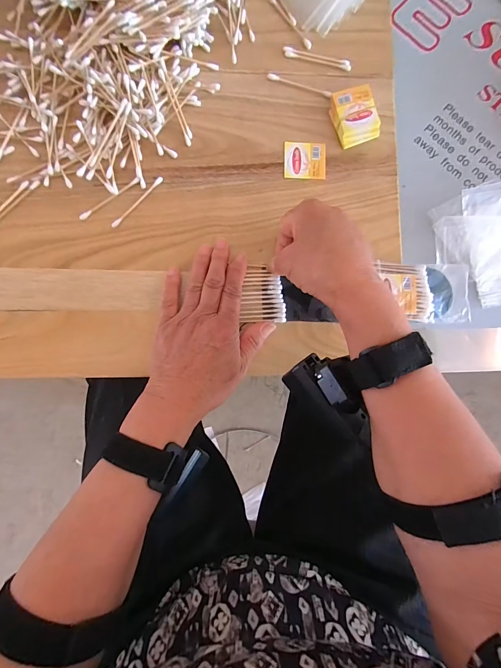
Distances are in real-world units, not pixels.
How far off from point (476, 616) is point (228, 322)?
0.799 feet

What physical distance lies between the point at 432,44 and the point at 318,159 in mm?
249

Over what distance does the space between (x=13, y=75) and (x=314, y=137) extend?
1.032 ft

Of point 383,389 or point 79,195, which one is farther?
point 79,195

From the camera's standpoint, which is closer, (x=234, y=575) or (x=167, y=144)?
(x=234, y=575)

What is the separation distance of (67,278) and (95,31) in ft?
0.792

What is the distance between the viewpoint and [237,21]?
0.337 metres

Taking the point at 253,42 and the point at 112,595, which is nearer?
the point at 112,595

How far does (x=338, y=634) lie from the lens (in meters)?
0.240

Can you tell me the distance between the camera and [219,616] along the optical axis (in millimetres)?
245

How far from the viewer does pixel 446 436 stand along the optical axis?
0.647 ft

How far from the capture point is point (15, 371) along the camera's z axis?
320mm

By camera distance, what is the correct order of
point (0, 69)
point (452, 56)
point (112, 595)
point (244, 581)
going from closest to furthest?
point (112, 595), point (244, 581), point (0, 69), point (452, 56)

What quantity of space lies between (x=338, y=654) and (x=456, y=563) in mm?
83

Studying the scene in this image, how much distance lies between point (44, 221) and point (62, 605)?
0.321 meters

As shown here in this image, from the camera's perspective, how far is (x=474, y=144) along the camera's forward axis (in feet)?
1.309

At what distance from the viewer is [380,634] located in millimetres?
251

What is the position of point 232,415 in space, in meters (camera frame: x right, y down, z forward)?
(-0.046, 0.209, 0.823)

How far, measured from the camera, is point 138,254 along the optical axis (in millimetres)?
327

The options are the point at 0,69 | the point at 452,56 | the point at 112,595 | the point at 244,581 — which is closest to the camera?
the point at 112,595

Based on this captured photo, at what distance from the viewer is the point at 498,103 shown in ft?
1.329

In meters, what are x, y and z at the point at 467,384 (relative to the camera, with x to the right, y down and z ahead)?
(0.581, 0.135, 0.858)

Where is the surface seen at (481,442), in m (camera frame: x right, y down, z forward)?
(0.143, 0.067, 0.199)
